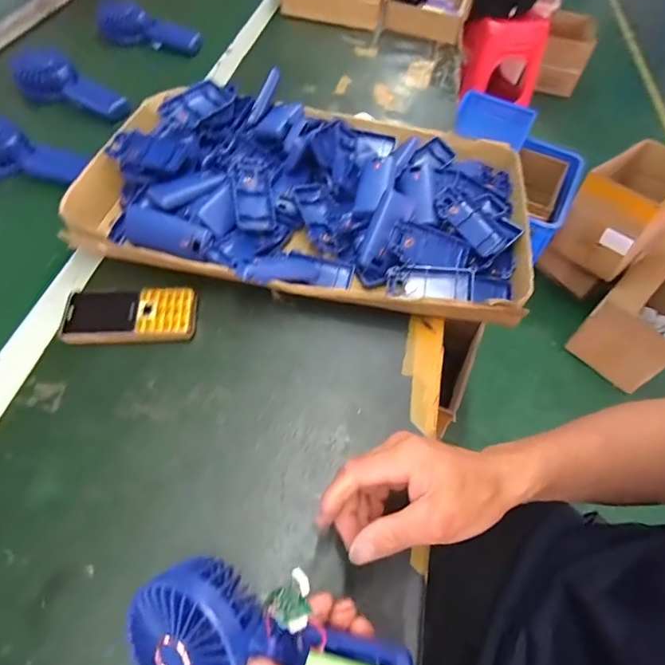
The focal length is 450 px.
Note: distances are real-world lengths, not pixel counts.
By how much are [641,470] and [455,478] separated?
183mm

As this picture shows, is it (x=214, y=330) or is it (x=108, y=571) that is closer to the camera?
(x=108, y=571)

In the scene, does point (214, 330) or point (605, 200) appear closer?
point (214, 330)

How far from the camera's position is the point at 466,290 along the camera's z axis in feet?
1.608

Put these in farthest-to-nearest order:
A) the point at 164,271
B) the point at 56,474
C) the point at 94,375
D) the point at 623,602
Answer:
the point at 164,271, the point at 94,375, the point at 56,474, the point at 623,602

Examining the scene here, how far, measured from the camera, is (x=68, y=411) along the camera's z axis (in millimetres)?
432

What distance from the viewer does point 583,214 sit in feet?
3.980

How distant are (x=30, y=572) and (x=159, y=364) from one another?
0.189 m

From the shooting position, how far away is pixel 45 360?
45.6 centimetres

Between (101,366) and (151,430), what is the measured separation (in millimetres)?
89

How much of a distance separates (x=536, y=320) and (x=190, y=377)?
3.991 ft

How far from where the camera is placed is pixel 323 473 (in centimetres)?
40.4

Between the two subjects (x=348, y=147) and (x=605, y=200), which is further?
(x=605, y=200)

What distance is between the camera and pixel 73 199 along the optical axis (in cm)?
48.4

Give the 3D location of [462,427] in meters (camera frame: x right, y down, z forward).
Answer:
(0.361, 0.263, 1.220)

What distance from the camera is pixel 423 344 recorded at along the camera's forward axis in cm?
48.2

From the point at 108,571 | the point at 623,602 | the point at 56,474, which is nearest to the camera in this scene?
the point at 623,602

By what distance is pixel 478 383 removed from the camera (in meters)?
1.279

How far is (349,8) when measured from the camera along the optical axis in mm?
888

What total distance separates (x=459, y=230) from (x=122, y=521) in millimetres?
444

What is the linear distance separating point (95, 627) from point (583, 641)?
1.167 feet

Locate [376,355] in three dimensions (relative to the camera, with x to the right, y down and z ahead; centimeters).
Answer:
(4.8, 2.4, 47.7)

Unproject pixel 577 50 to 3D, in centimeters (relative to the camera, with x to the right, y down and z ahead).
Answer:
(122.9, -141.1, 213.5)
